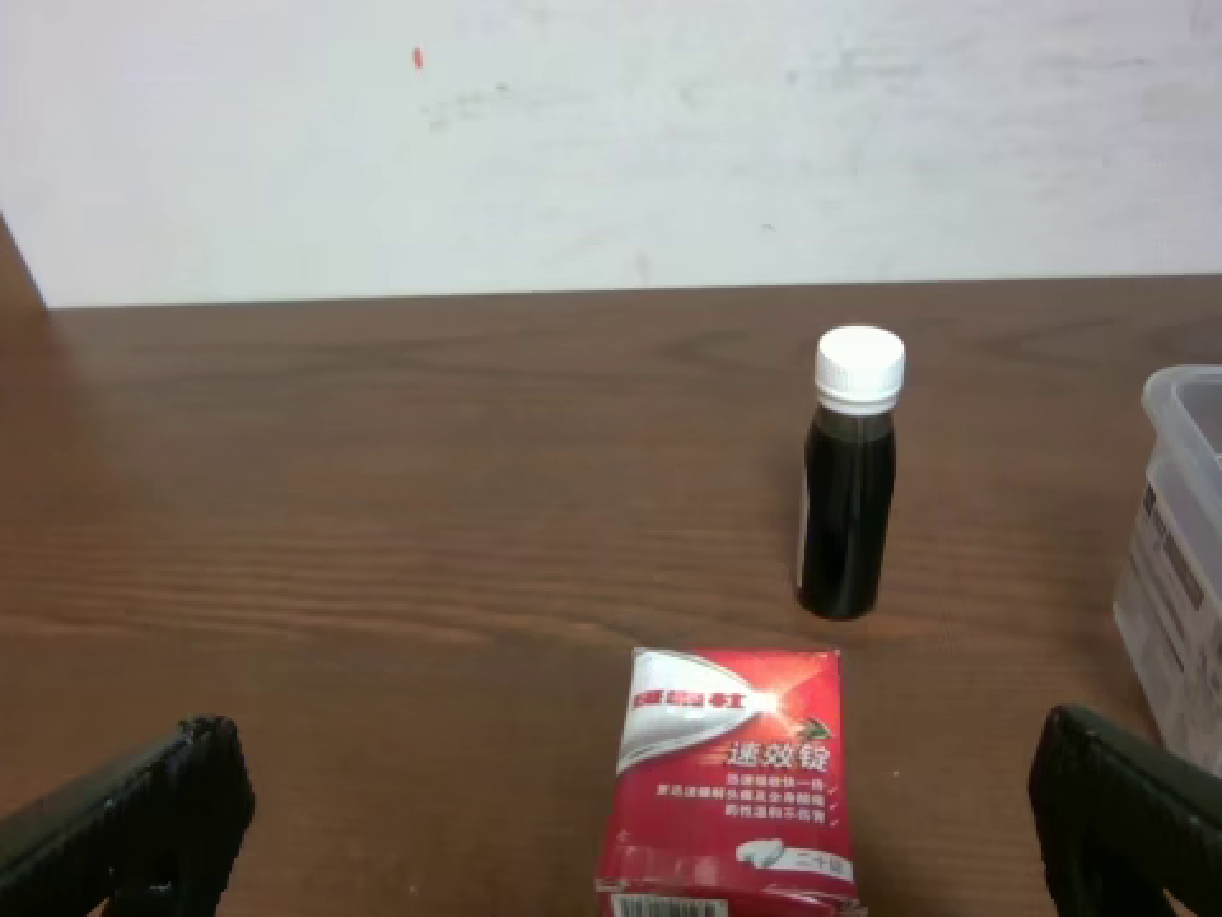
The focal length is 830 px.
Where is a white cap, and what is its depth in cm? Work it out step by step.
Pixel: (859, 352)
Edge pixels: (815, 370), (902, 370)
Size in the image = 902 - 815 = 87 px
Actual size ≈ 2.8 cm
Distance from the camera = focal length · actual size / size in the image = 830 · 2.8 / 87 = 26.7 cm
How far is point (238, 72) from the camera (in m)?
0.535
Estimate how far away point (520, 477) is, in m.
0.423
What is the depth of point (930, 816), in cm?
26.0
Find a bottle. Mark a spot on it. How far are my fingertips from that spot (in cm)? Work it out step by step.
Where the fingertips would meet: pixel (609, 753), depth ≈ 9.5 cm
Bottle: pixel (849, 441), depth ≈ 28.9 cm
Forward = object depth - fingertip depth = 28.9 - 9.5 = 19.4 cm
Right of the fingertips ≈ 8.1 cm
Down from the fingertips ≈ -4.0 cm
Total distance = √(forward² + right² + down²) = √(19.4² + 8.1² + (-4.0)²) = 21.4 cm
